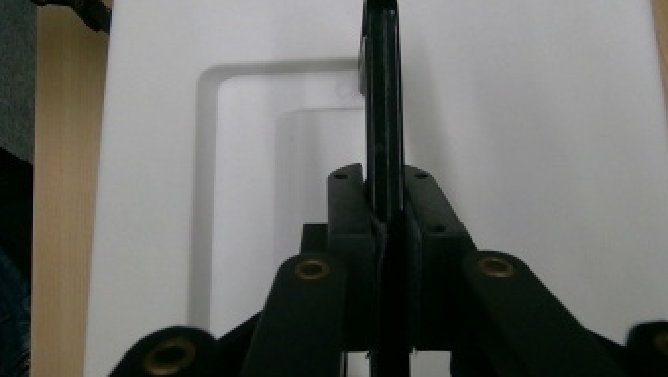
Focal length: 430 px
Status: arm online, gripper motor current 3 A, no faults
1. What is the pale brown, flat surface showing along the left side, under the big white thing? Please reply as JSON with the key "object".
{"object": "table"}
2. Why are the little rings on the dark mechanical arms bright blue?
They're brass-coloured, not blue.
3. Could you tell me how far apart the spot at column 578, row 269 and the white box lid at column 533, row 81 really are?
Around 5.5 centimetres
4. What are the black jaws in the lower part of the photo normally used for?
Gripping and holding things
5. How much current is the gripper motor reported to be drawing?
3 A
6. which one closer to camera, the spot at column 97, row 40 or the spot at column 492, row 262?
The spot at column 492, row 262
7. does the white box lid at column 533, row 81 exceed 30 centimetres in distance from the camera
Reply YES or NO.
NO
